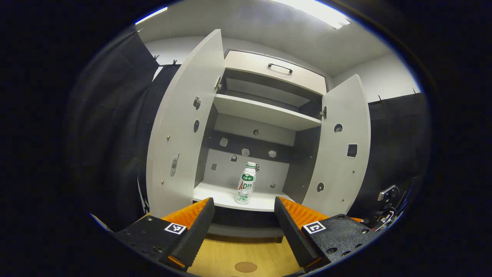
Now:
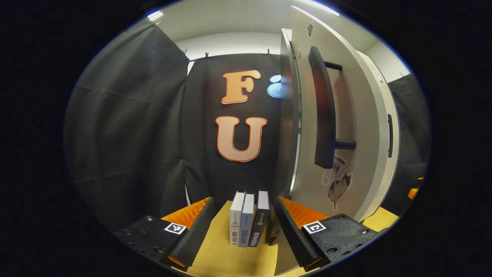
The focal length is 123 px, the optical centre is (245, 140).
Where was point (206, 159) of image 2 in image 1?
hidden
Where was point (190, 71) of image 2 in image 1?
[156, 77]
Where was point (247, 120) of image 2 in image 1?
hidden
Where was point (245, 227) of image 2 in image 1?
hidden
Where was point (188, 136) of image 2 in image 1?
[141, 138]
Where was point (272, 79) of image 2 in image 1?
hidden
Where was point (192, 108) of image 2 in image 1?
[148, 114]
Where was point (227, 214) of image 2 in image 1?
hidden
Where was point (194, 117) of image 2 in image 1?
[148, 122]
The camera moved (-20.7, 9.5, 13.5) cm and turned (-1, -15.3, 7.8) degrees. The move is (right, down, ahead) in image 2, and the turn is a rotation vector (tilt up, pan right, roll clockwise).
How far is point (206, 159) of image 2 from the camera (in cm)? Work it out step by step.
In image 1: hidden, so can't triangulate
Depth ≈ 79.8 cm
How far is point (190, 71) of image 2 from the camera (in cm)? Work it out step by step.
In image 1: (156, 77)
Lens distortion: too large to triangulate
Depth ≈ 80.7 cm
